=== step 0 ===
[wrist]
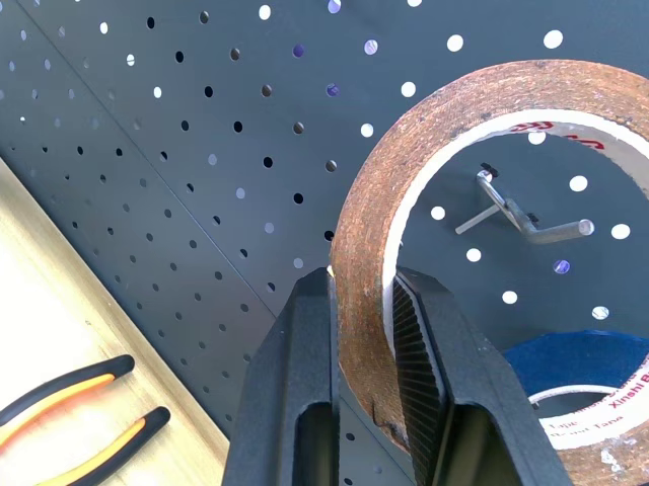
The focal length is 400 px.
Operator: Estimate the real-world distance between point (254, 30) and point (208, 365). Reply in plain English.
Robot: A straight line from point (254, 30) to point (208, 365) would be 205 mm long.
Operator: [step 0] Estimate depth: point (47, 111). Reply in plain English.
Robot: Point (47, 111) appears at a camera distance of 255 mm.
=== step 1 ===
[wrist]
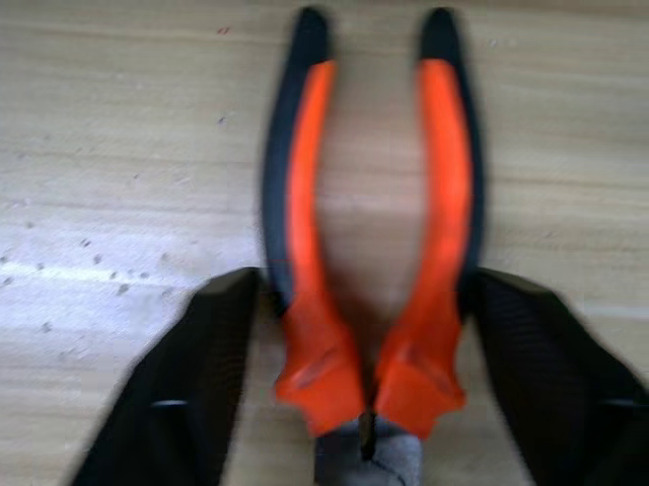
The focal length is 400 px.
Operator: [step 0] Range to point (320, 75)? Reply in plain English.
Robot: The camera is separated from point (320, 75) by 168 mm.
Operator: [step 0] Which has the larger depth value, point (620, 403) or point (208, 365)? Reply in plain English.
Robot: Of point (620, 403) and point (208, 365), the one farther from the camera is point (208, 365).
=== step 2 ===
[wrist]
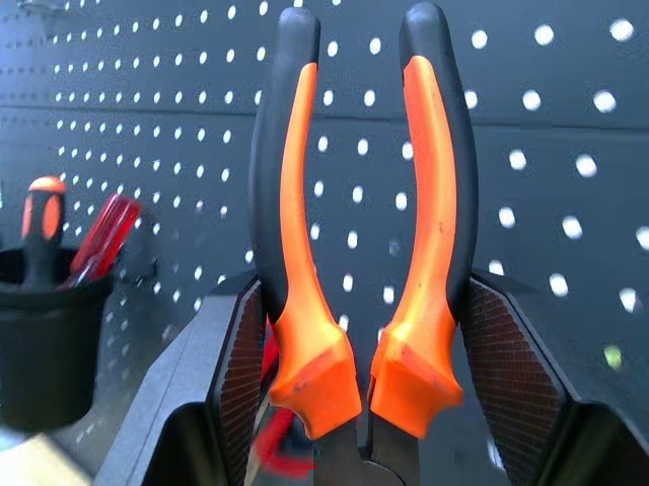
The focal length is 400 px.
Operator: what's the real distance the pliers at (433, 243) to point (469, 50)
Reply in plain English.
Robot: From the pliers at (433, 243) to point (469, 50) it is 125 mm.
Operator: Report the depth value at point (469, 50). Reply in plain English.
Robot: In camera coordinates, point (469, 50) has a depth of 171 mm.
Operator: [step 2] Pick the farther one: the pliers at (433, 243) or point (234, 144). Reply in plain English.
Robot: Of the pliers at (433, 243) and point (234, 144), the one farther from the camera is point (234, 144).
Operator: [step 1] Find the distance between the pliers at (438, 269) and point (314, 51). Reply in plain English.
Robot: As the crow flies, the pliers at (438, 269) to point (314, 51) is 60 mm.
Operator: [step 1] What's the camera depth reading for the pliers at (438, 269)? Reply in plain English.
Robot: The distance between the lens and the pliers at (438, 269) is 92 mm.
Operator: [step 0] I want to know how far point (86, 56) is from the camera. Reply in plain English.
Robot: The camera sees point (86, 56) at a depth of 225 mm.
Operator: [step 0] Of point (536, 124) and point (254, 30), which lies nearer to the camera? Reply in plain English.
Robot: Looking at point (536, 124) and point (254, 30), what sits nearer the lens is point (536, 124).
